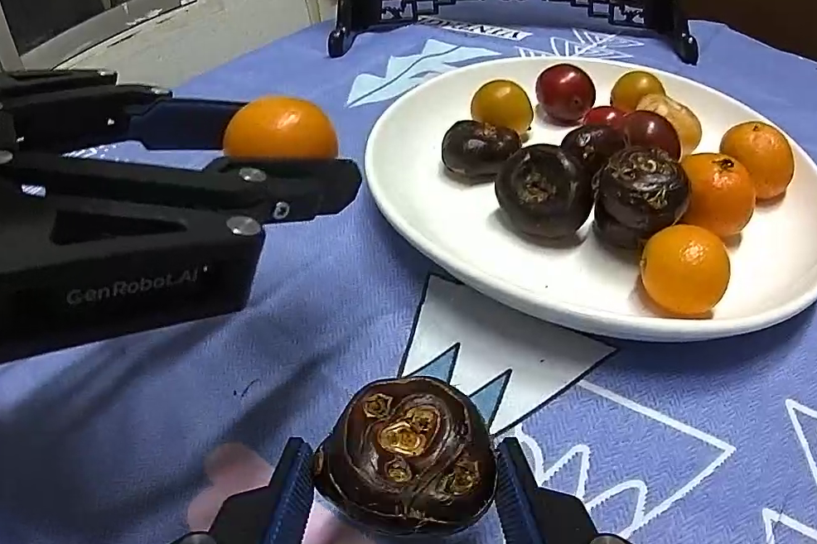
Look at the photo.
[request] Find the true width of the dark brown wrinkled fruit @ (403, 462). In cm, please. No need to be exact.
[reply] 4
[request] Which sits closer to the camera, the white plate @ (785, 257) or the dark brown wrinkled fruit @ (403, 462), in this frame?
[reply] dark brown wrinkled fruit
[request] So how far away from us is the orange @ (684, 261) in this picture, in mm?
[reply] 171
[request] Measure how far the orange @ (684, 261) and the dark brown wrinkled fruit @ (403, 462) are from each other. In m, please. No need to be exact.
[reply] 0.13
